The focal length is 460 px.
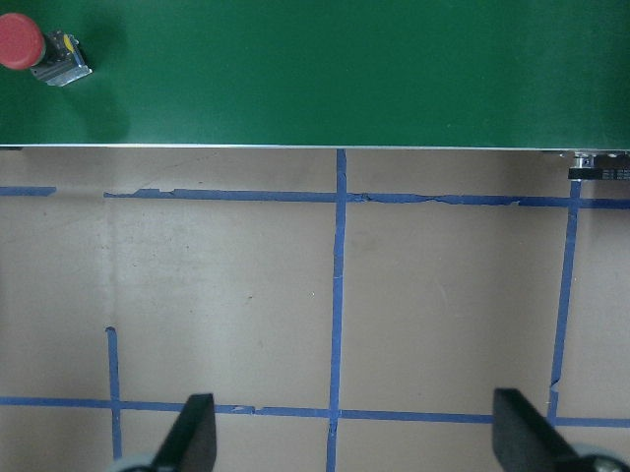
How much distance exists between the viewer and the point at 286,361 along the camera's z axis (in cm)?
50.2

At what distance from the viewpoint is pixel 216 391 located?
1.671 feet

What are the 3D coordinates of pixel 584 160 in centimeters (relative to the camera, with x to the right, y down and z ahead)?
(24.6, -7.0, 42.1)

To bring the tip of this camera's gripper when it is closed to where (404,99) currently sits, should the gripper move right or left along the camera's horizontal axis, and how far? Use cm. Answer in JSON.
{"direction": "right", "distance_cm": 6.2}

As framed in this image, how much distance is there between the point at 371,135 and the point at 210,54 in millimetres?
153

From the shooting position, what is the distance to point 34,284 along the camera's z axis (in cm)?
49.9

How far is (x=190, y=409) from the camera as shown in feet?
0.437

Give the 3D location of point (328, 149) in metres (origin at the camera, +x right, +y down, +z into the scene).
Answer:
(0.011, -0.088, 0.468)

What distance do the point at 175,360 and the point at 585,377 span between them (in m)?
0.446

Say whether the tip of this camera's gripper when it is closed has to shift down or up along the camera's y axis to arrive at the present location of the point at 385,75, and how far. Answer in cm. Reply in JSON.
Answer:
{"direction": "up", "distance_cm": 19.3}

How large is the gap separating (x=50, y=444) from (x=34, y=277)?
0.198 m

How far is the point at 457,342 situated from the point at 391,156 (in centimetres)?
21.1

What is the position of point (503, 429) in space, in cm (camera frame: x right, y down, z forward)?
(5.6, 5.8, 13.6)

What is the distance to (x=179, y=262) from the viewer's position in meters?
0.490

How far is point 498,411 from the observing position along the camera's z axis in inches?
5.53

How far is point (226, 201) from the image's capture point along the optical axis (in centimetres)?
47.9

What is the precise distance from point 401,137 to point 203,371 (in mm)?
328

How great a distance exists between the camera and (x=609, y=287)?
0.477 m

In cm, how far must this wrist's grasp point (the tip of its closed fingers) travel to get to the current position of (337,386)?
36.0

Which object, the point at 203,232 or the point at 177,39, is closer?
the point at 177,39

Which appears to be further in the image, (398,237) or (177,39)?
(398,237)

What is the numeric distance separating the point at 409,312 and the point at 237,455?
0.255m

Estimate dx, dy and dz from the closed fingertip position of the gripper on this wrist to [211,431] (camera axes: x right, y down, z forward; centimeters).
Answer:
(-4.4, 0.2, -2.0)

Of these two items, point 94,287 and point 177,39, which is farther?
point 94,287

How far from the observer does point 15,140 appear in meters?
0.404
